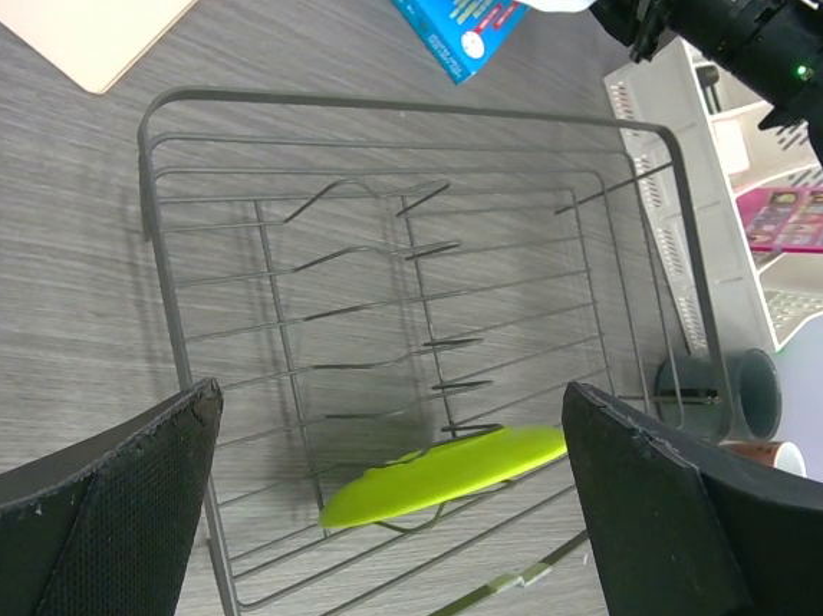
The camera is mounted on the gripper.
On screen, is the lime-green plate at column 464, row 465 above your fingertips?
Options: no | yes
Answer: no
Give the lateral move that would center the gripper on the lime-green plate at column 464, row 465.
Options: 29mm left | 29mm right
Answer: 29mm right
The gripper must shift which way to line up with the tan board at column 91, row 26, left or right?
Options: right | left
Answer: left
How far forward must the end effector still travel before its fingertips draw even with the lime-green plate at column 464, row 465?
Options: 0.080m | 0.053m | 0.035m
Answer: 0.035m
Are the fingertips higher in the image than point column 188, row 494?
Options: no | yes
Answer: yes
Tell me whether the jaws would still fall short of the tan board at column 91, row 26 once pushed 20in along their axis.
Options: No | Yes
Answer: No
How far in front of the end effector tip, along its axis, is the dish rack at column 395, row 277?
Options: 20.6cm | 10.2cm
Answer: 20.6cm
